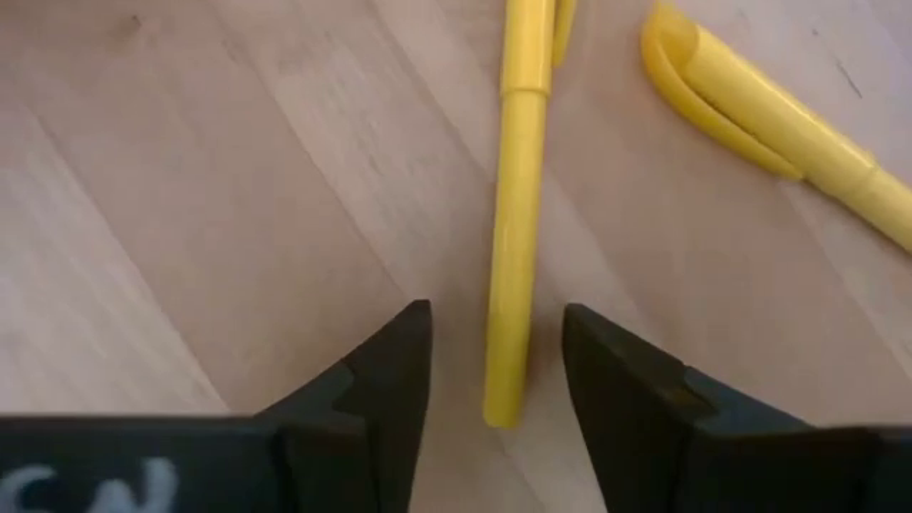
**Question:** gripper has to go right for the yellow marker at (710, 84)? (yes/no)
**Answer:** Yes.

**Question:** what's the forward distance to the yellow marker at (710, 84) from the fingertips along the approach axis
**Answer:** 3.2 centimetres.

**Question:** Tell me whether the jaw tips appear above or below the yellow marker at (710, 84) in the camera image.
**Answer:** Below.

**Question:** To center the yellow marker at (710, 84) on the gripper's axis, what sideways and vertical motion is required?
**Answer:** Right: 5.5 centimetres, up: 5.6 centimetres.

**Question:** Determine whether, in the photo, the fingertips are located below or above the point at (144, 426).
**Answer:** Above.

